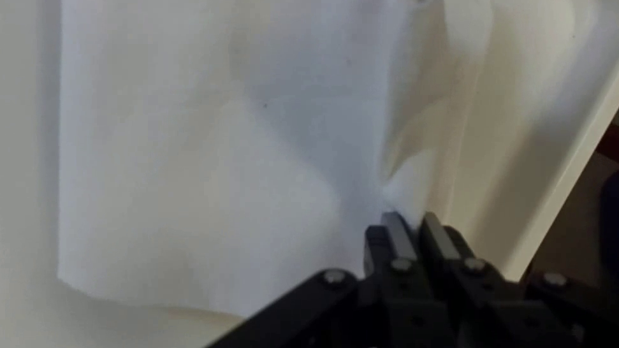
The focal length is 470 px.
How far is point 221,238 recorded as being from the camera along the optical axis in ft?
0.698

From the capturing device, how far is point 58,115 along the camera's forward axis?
192mm

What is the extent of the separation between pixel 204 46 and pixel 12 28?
0.230 ft

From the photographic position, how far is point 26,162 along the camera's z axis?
0.642 ft

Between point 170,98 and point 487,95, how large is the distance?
0.145 metres

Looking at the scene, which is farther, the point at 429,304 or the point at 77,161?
the point at 77,161

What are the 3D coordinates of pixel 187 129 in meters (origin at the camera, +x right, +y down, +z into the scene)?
(-0.050, -0.019, 0.197)

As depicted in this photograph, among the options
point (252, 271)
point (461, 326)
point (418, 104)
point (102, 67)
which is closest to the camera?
point (461, 326)

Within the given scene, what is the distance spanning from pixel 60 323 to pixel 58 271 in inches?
1.17

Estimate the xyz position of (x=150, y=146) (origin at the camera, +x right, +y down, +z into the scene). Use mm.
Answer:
(-65, -11, 196)

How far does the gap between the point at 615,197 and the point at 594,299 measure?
122.9cm

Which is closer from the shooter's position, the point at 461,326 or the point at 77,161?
the point at 461,326

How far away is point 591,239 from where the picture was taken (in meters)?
1.247

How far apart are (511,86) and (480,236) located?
77 mm

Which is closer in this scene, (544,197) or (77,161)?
(77,161)

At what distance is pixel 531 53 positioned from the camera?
0.723 ft

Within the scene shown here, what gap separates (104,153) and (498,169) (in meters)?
0.184

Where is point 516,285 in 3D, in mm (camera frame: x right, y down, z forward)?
(56, 30, 123)

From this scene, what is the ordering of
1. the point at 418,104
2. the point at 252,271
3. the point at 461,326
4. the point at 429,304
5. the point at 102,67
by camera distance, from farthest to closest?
the point at 252,271 → the point at 102,67 → the point at 418,104 → the point at 461,326 → the point at 429,304

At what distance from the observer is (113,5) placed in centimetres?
17.9

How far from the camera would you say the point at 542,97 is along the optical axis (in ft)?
0.743

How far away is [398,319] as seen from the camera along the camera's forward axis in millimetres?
98

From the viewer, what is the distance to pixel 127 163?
0.196m
